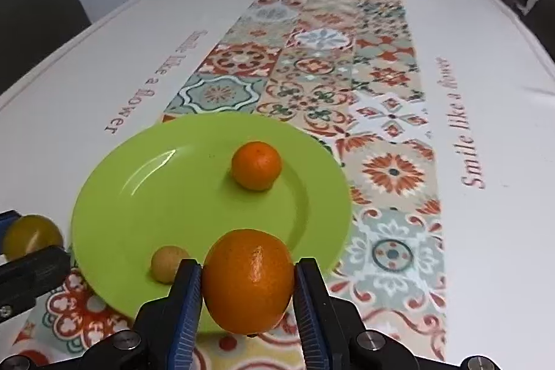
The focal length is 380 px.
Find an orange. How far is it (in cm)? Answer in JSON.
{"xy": [247, 275], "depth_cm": 10.7}
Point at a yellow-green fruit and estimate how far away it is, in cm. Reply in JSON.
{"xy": [29, 233], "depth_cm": 14.0}
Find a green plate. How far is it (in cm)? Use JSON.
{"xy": [165, 186], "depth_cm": 32.1}
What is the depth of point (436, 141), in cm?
35.7
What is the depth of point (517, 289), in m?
0.227
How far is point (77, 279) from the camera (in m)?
0.259
